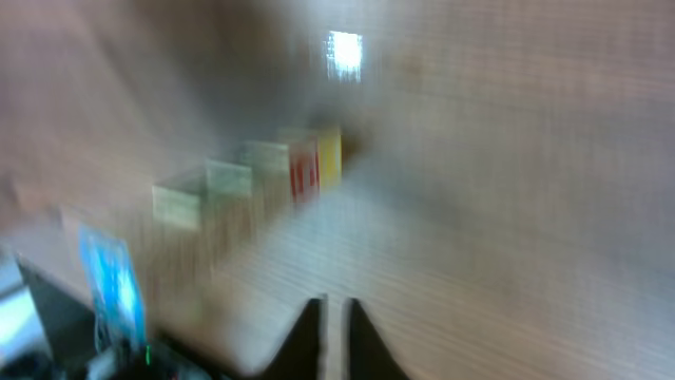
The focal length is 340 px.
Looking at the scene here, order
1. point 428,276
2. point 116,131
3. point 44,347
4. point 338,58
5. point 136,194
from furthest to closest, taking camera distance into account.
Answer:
1. point 44,347
2. point 136,194
3. point 116,131
4. point 428,276
5. point 338,58

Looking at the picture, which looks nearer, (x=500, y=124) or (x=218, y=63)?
(x=500, y=124)

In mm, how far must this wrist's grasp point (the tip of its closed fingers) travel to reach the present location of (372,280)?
166

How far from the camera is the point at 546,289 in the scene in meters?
0.20

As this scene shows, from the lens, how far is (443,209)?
21.0 centimetres

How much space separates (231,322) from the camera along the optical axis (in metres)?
0.36

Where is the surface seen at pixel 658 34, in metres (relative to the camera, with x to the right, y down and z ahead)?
(0.134, -0.064, 0.140)

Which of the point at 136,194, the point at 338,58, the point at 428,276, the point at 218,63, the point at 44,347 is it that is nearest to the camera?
the point at 338,58

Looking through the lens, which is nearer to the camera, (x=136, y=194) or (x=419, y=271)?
(x=419, y=271)

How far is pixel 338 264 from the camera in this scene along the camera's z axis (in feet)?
0.87

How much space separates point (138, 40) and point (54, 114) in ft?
0.64

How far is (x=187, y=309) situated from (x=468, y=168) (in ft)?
1.17

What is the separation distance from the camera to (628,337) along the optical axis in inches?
7.29

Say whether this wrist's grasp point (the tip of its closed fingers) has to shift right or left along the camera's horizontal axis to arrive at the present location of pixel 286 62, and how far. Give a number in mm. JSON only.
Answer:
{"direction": "left", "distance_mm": 31}

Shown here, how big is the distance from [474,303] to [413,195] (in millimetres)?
82

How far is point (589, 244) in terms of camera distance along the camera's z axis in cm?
17.8

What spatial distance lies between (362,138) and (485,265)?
109 mm

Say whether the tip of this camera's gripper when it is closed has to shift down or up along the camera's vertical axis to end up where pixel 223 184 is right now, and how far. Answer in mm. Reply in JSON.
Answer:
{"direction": "up", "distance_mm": 37}

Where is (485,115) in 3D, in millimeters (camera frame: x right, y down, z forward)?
(80, -39, 181)

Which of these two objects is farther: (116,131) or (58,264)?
(58,264)

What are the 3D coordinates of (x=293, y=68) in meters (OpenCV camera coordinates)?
(-0.027, -0.080, 0.224)

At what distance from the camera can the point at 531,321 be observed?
0.682ft

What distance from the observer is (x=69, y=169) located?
0.42 metres

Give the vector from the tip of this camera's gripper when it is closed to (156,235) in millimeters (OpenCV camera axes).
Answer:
(-61, -19, 23)

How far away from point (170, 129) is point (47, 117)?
0.22 metres

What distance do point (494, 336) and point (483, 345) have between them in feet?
0.04

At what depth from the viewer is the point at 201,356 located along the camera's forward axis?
0.42m
